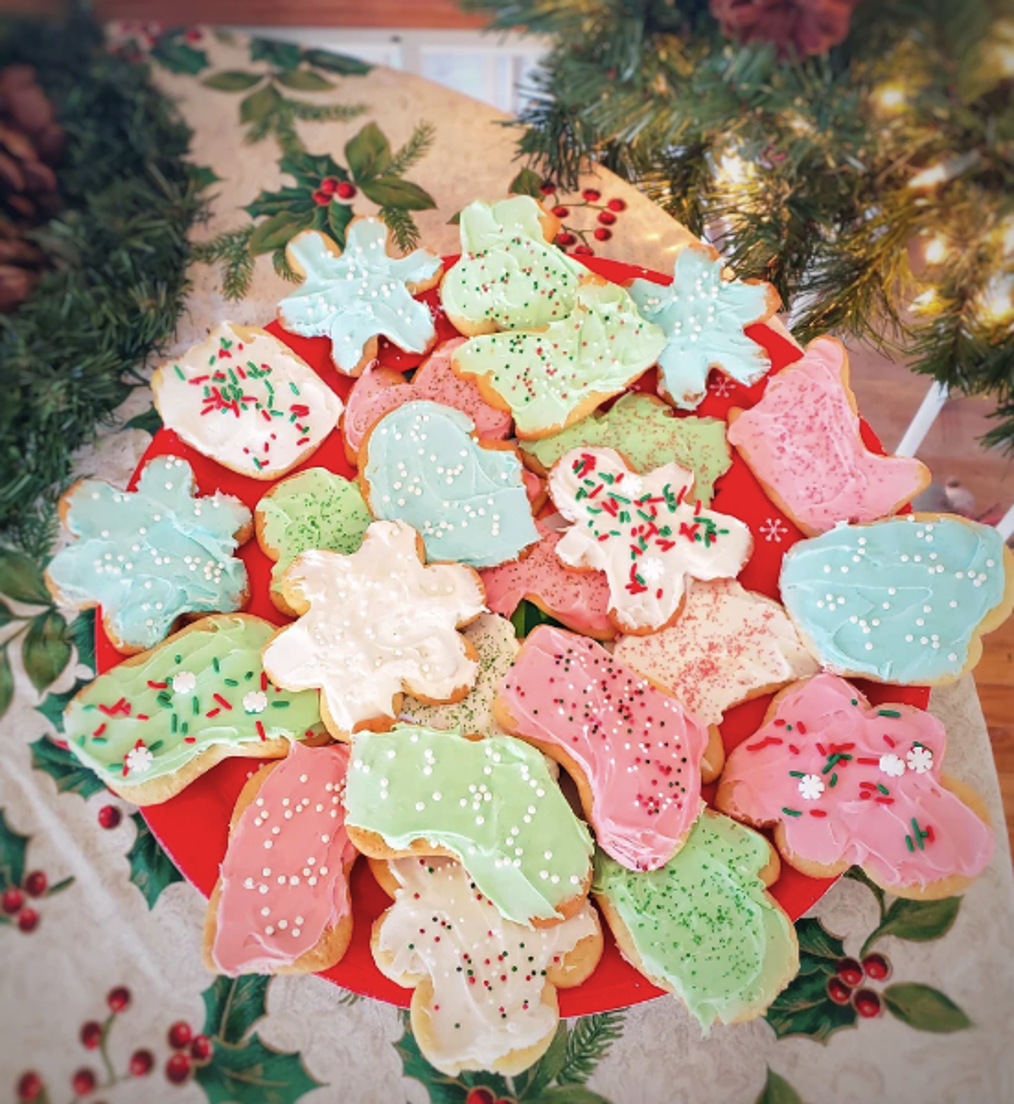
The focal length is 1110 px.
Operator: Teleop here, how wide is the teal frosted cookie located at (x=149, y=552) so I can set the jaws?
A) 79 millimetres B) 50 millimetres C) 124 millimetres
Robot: A) 79 millimetres
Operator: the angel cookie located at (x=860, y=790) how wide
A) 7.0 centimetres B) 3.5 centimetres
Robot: A) 7.0 centimetres
